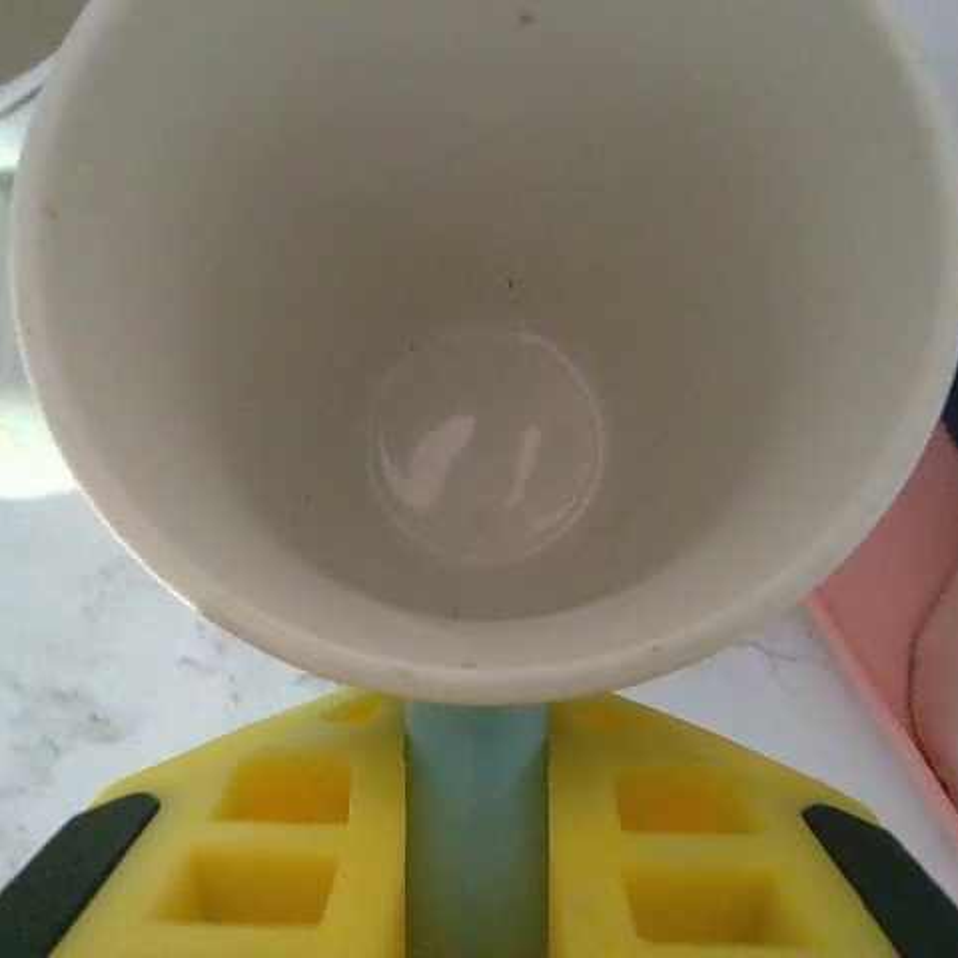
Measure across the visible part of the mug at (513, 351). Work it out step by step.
Physical span ≈ 7.7 cm
Opposite edges: (22, 351), (957, 351)
Span in the image = 957 - 22 = 935 px
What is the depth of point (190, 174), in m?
0.084
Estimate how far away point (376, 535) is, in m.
0.123
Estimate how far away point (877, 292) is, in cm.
7.0
